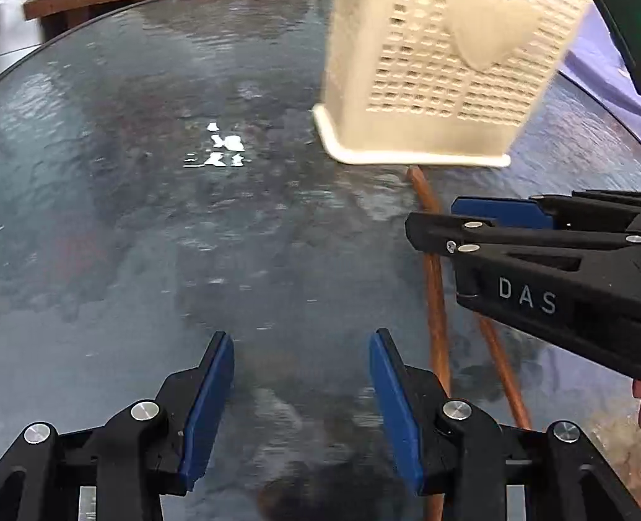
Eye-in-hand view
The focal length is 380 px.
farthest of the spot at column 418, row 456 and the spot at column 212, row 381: The spot at column 212, row 381.
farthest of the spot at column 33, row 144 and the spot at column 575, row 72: The spot at column 575, row 72.
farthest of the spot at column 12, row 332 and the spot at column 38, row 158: The spot at column 38, row 158.
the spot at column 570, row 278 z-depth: 0.075 meters.
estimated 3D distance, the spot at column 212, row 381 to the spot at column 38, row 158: 0.202 meters.
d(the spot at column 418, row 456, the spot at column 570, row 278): 0.053 meters.
